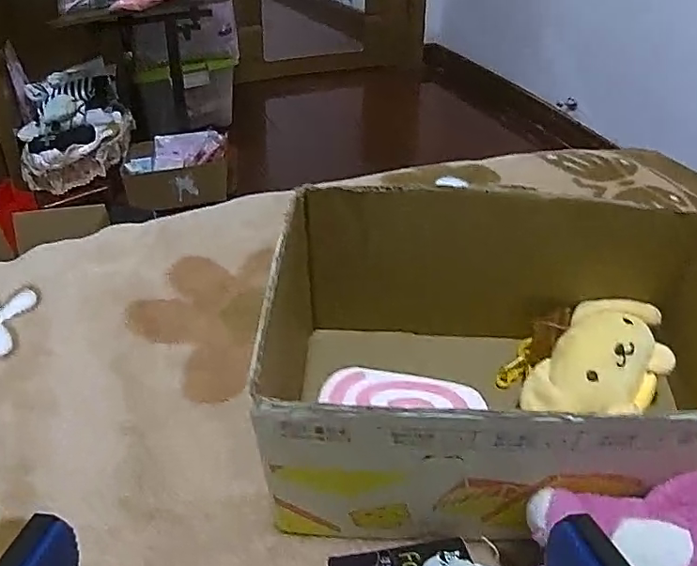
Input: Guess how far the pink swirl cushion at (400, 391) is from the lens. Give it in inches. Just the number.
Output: 10.5
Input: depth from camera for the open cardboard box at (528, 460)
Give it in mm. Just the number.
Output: 209
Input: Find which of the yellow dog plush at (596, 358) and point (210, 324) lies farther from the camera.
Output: point (210, 324)
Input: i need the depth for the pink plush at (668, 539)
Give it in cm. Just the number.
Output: 19.9
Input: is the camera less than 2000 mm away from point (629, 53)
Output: Yes.
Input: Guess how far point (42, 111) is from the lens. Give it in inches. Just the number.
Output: 46.1
